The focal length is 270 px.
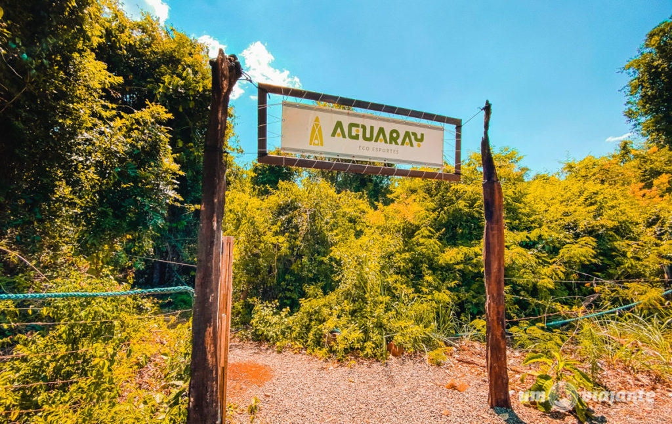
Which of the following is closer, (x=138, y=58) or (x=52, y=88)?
(x=52, y=88)

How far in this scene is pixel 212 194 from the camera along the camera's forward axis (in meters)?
2.20

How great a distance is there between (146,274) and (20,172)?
19.1 ft

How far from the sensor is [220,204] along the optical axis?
2225mm

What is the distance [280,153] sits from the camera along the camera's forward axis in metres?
2.61

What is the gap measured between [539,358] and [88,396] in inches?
181

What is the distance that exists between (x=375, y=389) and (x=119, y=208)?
501 cm

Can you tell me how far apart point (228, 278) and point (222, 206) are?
68 centimetres

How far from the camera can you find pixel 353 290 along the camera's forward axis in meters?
5.00

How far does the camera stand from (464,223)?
5.81 m

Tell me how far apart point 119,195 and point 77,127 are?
118 centimetres

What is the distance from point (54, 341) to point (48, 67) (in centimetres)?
348

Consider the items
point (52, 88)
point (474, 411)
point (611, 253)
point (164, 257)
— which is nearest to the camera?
point (474, 411)

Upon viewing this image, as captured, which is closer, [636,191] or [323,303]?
[323,303]

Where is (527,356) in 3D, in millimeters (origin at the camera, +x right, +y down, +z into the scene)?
(2354, 1784, 3340)

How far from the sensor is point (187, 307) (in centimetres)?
788

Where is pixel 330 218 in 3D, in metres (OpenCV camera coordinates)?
(-0.14, 0.16, 6.64)

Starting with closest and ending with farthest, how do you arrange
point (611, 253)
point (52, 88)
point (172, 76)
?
point (52, 88) < point (611, 253) < point (172, 76)

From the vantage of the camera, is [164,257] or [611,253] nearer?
[611,253]

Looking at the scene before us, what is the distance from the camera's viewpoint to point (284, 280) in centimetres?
644

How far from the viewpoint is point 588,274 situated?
213 inches

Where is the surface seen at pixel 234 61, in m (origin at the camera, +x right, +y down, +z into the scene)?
(-0.85, -1.27, 2.29)

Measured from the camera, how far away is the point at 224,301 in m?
2.40
